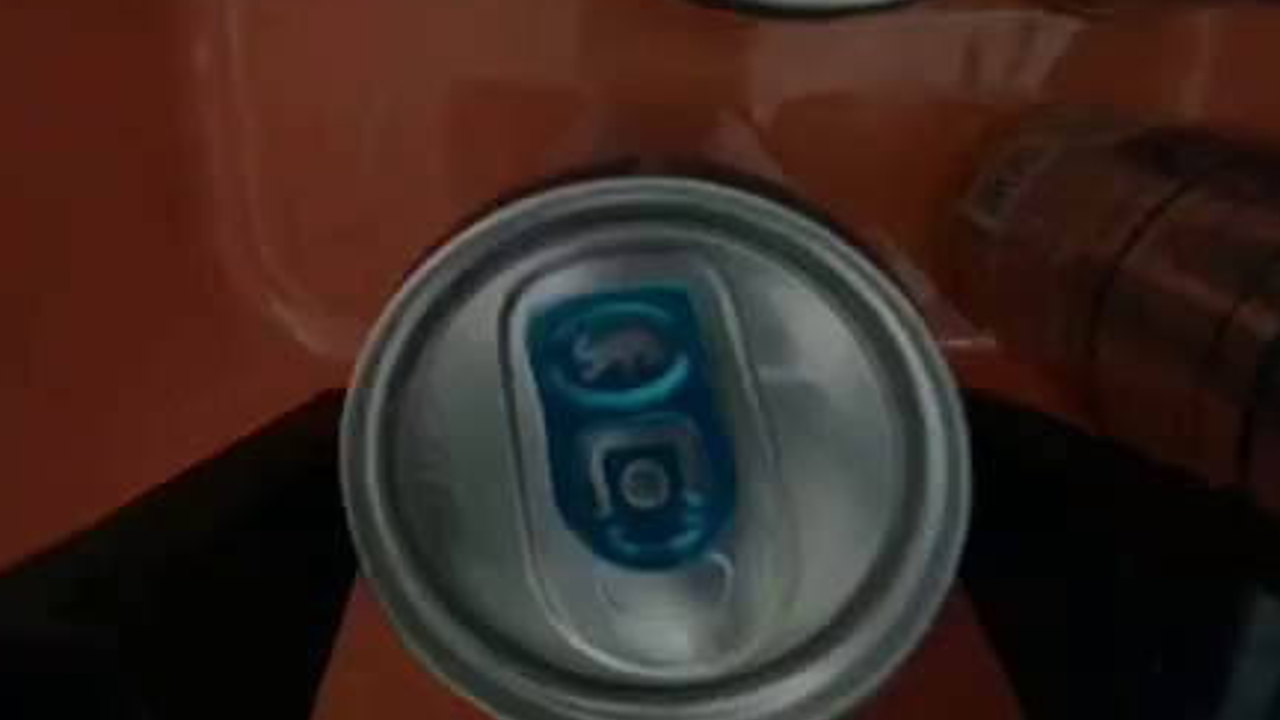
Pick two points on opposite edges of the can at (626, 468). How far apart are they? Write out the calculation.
True size ≈ 5.4 cm
Edge pixels: (342, 468), (967, 468)
Apparent size = 967 - 342 = 625 px
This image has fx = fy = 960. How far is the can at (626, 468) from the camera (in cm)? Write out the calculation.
Depth = focal length * true size / apparent size = 960 * 5.4 / 625 = 8.3 cm
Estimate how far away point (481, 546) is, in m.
0.09
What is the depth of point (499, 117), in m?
0.19
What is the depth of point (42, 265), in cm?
16.7
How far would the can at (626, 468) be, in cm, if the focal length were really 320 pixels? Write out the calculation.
Depth = focal length * true size / apparent size = 320 * 5.4 / 625 = 2.8 cm
